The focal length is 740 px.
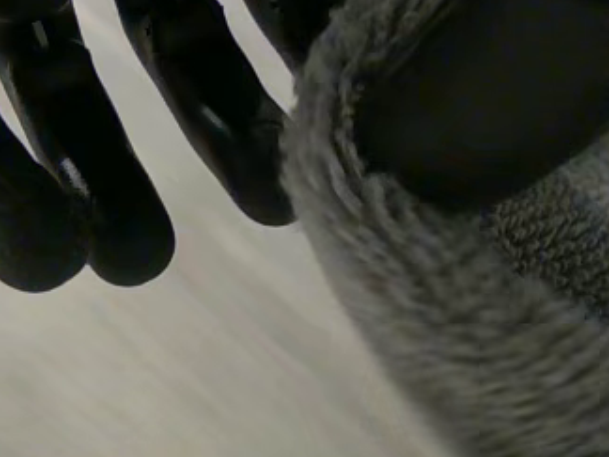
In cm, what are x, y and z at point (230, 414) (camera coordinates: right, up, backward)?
(-5.6, -14.0, -54.2)

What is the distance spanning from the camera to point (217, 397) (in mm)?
546

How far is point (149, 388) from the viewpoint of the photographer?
1.791ft

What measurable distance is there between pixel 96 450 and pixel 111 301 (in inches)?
4.58

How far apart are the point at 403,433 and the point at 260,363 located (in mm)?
118

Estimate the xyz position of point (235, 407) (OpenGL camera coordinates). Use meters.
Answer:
(-0.052, -0.135, -0.544)

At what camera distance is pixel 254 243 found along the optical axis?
597 mm

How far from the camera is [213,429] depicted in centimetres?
53.6

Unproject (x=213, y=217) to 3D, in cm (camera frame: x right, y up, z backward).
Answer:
(-7.6, 0.9, -60.8)

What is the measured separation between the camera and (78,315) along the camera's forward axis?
1.855ft

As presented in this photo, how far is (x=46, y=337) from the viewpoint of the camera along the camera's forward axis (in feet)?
1.830

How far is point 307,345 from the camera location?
1.856ft

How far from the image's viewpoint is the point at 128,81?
2.205ft

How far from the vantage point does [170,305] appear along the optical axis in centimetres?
57.4
